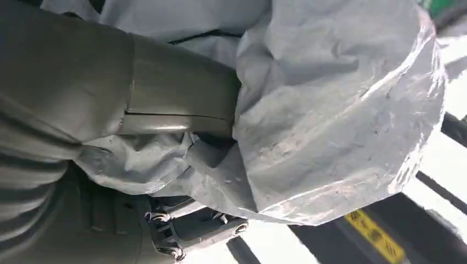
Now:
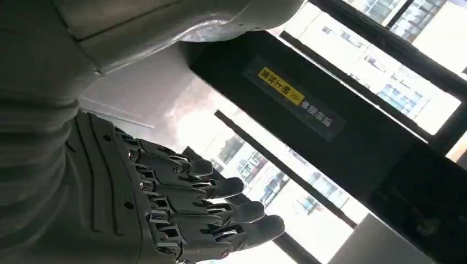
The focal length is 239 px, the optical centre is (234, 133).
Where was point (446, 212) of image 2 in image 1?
out of view
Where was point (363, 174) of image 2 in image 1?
out of view
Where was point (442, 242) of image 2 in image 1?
out of view
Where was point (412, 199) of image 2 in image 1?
out of view
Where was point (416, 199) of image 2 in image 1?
out of view
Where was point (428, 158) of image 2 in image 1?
out of view
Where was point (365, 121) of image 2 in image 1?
out of view
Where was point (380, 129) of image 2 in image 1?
out of view
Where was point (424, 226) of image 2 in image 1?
out of view
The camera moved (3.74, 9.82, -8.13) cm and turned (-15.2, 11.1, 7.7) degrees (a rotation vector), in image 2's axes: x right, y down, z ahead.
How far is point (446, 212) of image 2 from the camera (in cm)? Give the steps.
Match in image 1: out of view, so can't triangulate
Depth: about 39.7 cm
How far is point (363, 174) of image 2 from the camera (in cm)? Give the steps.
Match in image 1: out of view, so can't triangulate
Depth: about 42.3 cm
